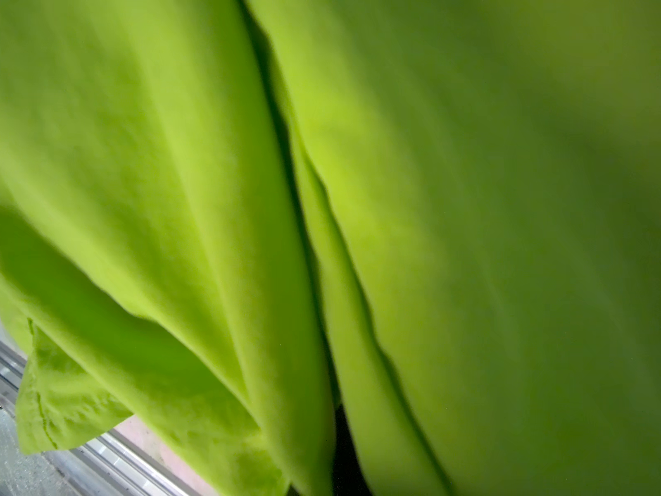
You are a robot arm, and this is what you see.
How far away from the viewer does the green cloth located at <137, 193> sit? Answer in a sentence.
The depth is 74mm.
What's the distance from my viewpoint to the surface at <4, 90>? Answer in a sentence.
That's 75mm.
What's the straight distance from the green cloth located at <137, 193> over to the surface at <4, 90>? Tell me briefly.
~45mm
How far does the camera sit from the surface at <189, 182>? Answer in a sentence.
It's about 64mm away.
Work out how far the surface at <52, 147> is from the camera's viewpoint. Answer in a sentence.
Its depth is about 76mm.
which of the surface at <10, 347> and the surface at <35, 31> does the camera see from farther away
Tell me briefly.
The surface at <10, 347>, I'd say.
